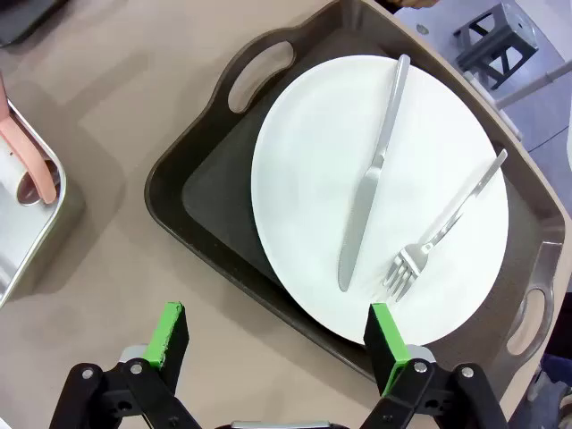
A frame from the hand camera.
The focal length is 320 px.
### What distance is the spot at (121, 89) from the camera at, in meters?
0.237 meters

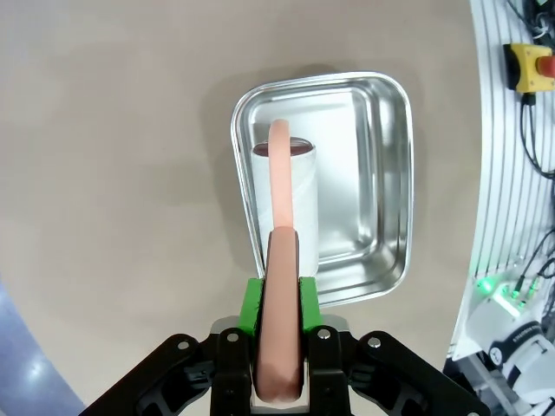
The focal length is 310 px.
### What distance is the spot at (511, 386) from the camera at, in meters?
0.404 meters

